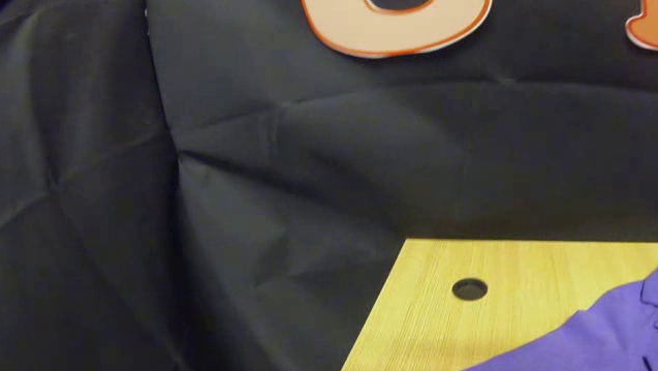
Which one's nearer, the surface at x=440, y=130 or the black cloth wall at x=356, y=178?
For the surface at x=440, y=130 versus the black cloth wall at x=356, y=178, closer to the camera is the surface at x=440, y=130.
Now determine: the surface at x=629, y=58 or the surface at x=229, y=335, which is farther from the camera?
Of the surface at x=629, y=58 and the surface at x=229, y=335, the more remote from the camera is the surface at x=229, y=335.
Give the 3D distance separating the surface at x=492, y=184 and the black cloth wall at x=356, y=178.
Measured in 3D, the distance from the surface at x=492, y=184 to the black cloth wall at x=356, y=178 is 0.246 m.
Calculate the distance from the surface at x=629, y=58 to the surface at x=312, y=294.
The distance from the surface at x=629, y=58 to the surface at x=312, y=294 is 0.806 m.
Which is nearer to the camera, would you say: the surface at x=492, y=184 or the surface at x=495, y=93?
For the surface at x=492, y=184 versus the surface at x=495, y=93, closer to the camera is the surface at x=495, y=93.
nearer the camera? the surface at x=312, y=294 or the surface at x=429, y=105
Out of the surface at x=312, y=294 and the surface at x=429, y=105, closest to the camera is the surface at x=429, y=105.
